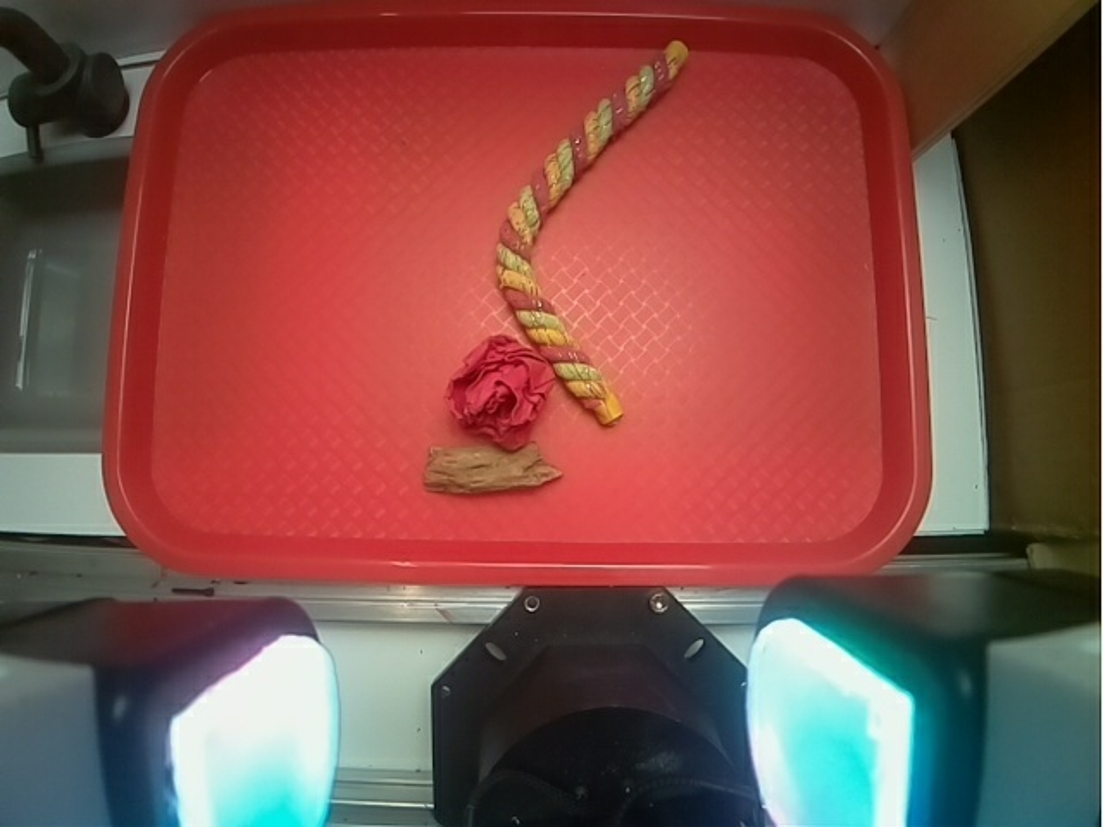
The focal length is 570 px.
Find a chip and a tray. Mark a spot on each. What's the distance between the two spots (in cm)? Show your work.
Chip: at (492, 469), depth ≈ 26.8 cm
Tray: at (205, 310), depth ≈ 29.0 cm
Difference in the image plane ≈ 17.1 cm
Depth difference = 29.0 − 26.8 = 2.2 cm
Total distance = √(difference in the image plane² + depth difference²) = √(17.1² + 2.2²) = 17.2 cm
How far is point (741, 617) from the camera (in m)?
0.268
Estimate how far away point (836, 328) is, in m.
0.279
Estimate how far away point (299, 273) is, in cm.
29.0
